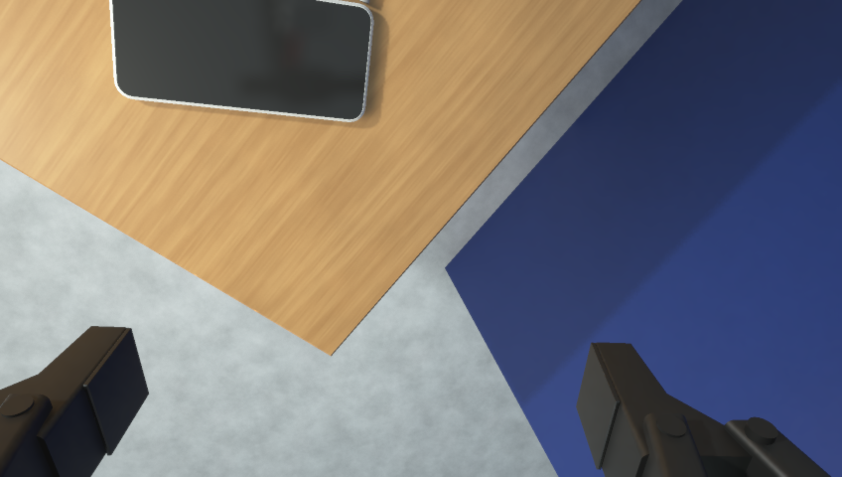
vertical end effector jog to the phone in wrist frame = up 20 mm
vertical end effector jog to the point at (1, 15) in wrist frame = up 44 mm
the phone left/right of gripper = left
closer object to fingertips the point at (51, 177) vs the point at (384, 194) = the point at (384, 194)
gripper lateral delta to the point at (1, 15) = left 230 mm
